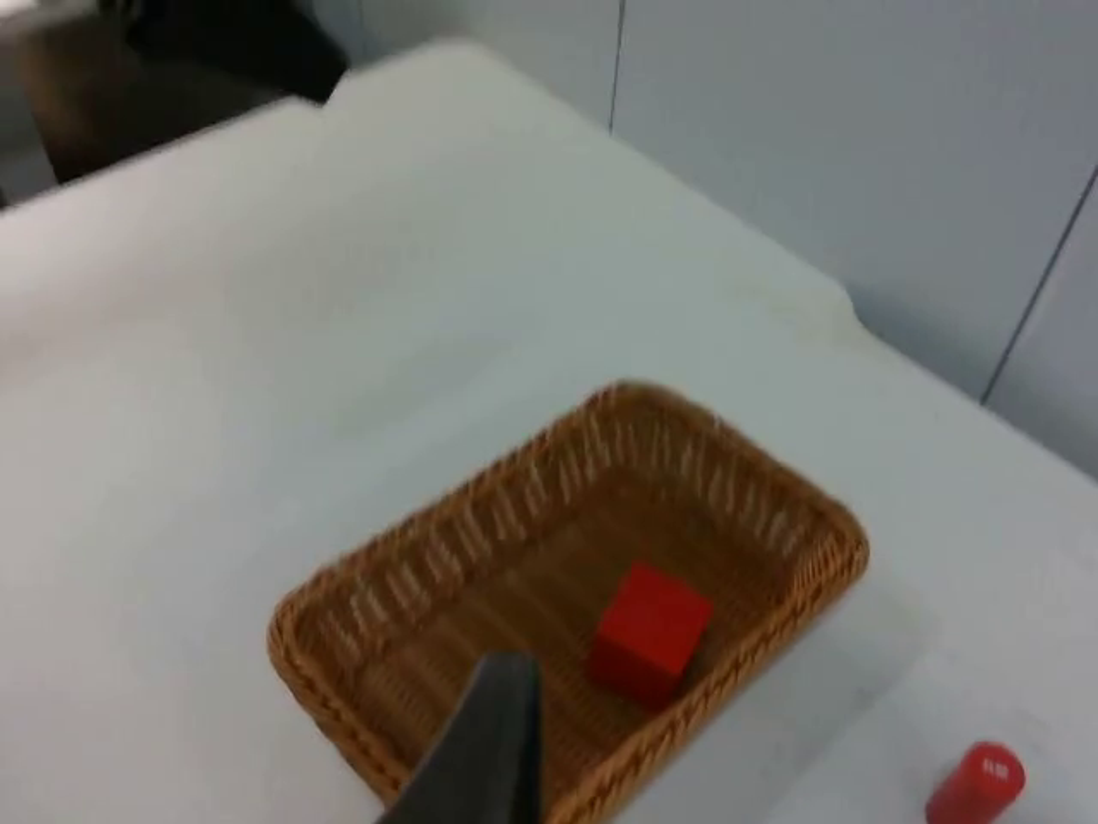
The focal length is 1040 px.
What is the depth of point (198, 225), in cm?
85.9
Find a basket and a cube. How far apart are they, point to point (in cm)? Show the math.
Basket: pixel (345, 627), depth ≈ 56.8 cm
Cube: pixel (651, 634), depth ≈ 53.9 cm
Offset across the image ≈ 16.3 cm
Depth offset = 56.8 − 53.9 = 2.9 cm
Total distance = √(offset across the image² + depth offset²) = √(16.3² + 2.9²) = 16.6 cm
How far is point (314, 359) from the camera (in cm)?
76.0
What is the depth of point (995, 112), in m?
0.685
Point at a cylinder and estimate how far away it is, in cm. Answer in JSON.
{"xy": [977, 788], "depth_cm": 50.3}
